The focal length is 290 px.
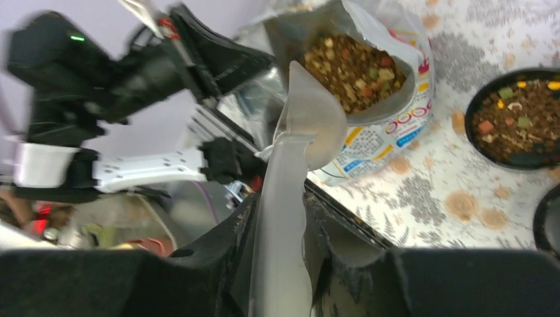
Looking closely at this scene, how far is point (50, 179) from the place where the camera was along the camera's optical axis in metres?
0.444

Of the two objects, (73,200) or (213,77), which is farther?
(73,200)

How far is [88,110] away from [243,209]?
0.282 meters

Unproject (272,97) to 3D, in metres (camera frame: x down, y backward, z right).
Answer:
(-0.080, -0.355, -0.013)

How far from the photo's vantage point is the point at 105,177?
1.689 feet

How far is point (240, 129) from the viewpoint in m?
0.736

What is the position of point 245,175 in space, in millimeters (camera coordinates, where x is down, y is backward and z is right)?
(30, -639, -82)

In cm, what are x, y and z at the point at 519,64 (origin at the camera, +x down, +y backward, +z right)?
(-13.7, -39.8, 33.4)

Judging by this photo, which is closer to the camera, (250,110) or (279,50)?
(250,110)

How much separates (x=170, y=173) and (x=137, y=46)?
0.964ft

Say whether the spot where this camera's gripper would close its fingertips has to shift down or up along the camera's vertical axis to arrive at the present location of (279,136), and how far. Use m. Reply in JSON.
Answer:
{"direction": "up", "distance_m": 0.033}

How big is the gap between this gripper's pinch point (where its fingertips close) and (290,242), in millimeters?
34

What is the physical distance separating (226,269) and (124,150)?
85.3 cm

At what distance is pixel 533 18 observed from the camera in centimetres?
39.6

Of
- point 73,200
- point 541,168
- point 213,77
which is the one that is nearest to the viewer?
point 213,77

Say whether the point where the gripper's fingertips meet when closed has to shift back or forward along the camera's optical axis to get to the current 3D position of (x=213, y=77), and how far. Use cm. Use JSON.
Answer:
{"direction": "forward", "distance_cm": 16.7}

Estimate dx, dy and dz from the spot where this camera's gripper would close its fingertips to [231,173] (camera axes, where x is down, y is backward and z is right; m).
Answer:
(0.005, -0.419, -0.101)

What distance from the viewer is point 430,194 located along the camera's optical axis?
1.457 feet

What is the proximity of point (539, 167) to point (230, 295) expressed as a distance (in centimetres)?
42.8

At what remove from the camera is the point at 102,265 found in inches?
1.27

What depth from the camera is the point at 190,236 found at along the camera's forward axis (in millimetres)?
793

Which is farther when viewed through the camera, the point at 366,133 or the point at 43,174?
the point at 43,174

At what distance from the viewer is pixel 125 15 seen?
625 millimetres

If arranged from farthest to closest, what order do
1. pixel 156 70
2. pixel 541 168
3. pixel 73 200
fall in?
pixel 73 200 > pixel 541 168 > pixel 156 70

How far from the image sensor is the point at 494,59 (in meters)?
0.417

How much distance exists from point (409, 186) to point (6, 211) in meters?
0.766

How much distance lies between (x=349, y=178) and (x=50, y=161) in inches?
16.66
